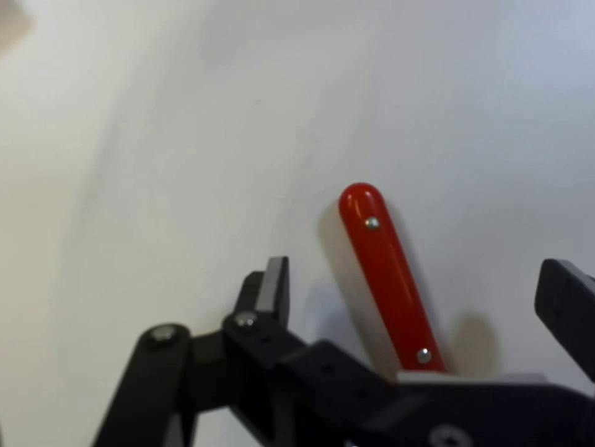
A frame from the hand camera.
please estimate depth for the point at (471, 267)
0.172 m
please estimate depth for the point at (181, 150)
0.185 m
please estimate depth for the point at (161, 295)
0.180 m
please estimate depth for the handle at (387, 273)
0.165 m
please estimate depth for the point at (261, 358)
0.103 m
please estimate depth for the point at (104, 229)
0.184 m
